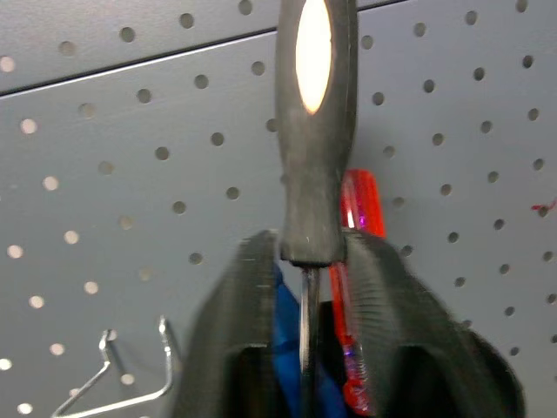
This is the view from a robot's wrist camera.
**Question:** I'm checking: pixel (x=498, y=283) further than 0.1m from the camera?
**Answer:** yep

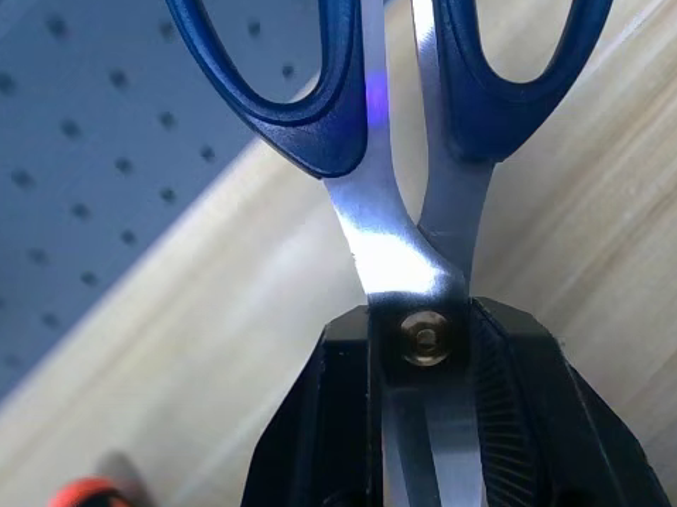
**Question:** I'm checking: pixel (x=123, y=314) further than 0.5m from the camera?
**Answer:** nope

